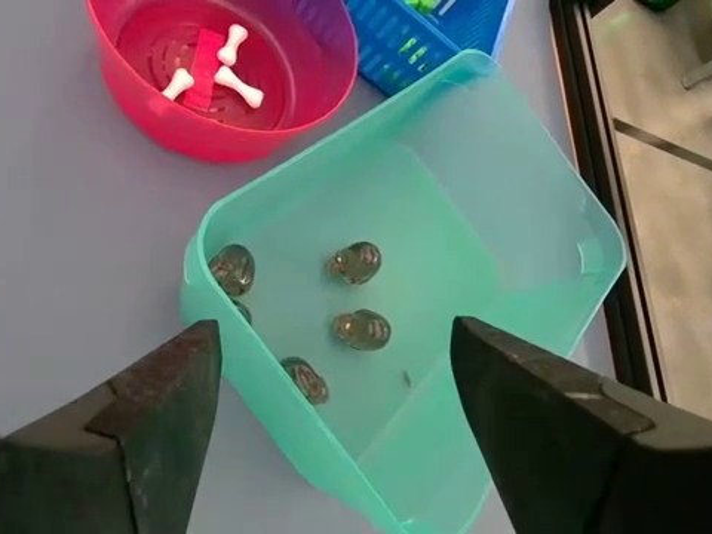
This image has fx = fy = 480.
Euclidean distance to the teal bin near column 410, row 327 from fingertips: 0.15 metres
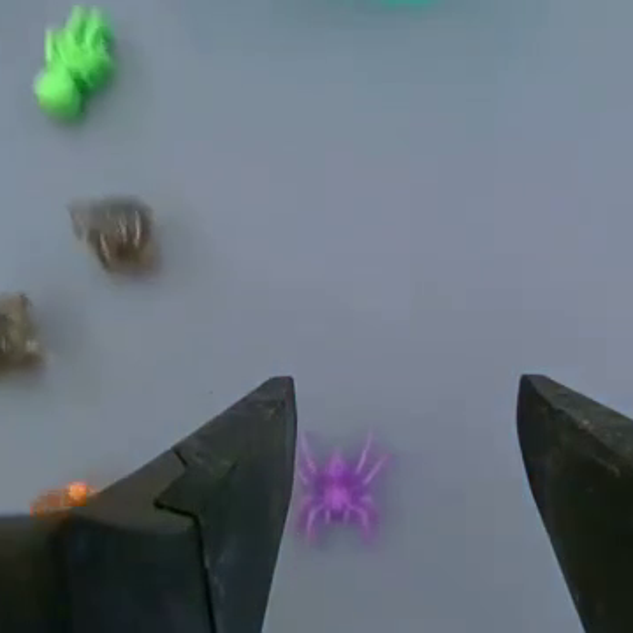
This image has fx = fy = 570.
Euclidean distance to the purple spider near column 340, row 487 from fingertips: 0.06 metres
